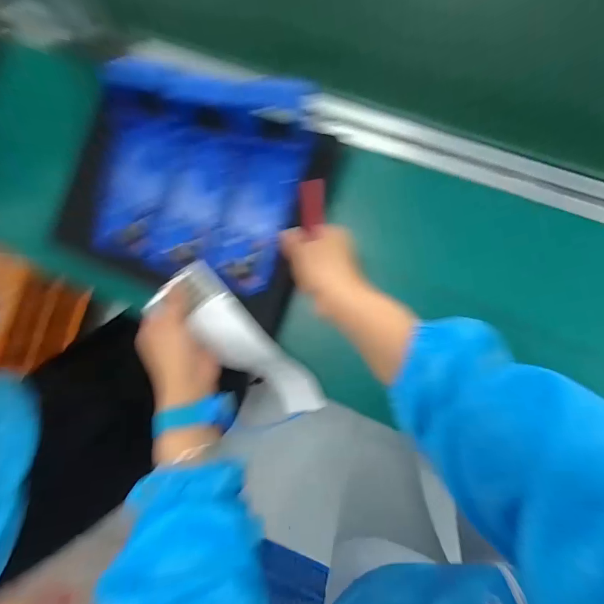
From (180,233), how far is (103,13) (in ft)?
1.09

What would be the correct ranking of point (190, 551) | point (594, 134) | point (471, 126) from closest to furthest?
point (190, 551)
point (594, 134)
point (471, 126)

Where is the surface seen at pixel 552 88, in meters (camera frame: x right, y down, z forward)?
(0.325, -0.276, 0.463)

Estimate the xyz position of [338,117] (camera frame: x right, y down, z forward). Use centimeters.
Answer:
(4.0, -20.7, 40.2)

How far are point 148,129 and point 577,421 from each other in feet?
1.65

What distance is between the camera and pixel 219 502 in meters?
0.31

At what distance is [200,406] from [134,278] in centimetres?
23.7

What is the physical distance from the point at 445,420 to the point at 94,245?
0.47 metres

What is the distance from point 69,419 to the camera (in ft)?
1.76

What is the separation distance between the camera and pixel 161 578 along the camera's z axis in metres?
0.27

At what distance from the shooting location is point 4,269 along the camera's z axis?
873 millimetres

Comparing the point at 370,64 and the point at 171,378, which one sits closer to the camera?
the point at 171,378

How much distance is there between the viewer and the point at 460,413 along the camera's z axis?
0.781 ft

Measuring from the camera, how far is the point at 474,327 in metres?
0.28

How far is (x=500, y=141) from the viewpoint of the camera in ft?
1.75

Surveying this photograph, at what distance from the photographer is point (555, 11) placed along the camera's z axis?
434 millimetres

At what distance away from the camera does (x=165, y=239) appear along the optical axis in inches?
17.40

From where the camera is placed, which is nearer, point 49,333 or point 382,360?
point 382,360

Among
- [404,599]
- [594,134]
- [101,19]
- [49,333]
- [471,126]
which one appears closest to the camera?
[404,599]

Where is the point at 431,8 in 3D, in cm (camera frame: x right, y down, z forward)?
(19.1, -43.4, 52.8)

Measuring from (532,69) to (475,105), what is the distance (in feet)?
0.27

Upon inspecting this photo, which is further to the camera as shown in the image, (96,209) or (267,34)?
(267,34)

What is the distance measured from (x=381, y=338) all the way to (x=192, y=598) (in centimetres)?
24.3
